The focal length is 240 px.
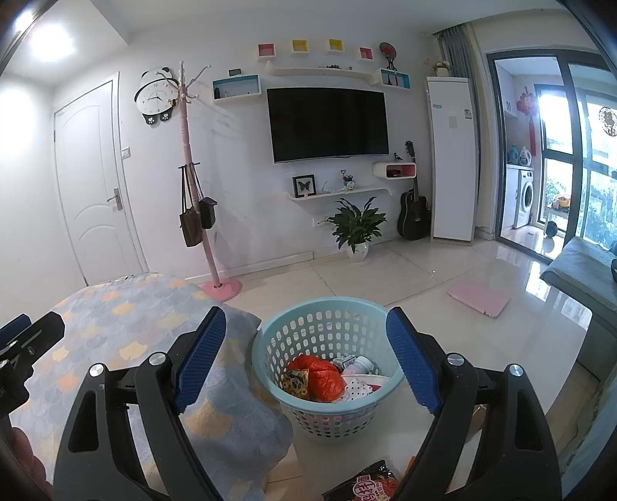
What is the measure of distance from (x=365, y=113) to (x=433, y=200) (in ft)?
3.552

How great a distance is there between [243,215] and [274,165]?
1.580ft

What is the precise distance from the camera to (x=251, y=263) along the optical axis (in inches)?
80.50

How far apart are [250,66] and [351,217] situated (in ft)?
5.002

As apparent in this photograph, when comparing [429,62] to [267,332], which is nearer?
[267,332]

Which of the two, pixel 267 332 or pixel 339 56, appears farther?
pixel 339 56

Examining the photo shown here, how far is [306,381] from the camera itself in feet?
1.251

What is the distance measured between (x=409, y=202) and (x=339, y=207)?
0.756m

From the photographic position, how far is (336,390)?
37.3 centimetres

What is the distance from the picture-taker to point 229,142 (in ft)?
5.403

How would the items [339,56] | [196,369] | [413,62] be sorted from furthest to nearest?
[413,62], [339,56], [196,369]

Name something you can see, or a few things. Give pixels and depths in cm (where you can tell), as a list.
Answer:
- light-blue perforated basket (328, 409): 25.3 cm
- snack wrapper (363, 484)
- orange-red crumpled bag (320, 376): 39.8 cm

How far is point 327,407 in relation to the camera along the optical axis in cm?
25.7

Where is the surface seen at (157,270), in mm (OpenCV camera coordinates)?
(-1347, 181, 1816)

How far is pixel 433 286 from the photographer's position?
154.0 cm

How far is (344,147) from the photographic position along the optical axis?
6.097 ft

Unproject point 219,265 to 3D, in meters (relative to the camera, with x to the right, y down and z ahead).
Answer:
(-0.771, 0.136, 1.970)

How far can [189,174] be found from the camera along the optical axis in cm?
142.7
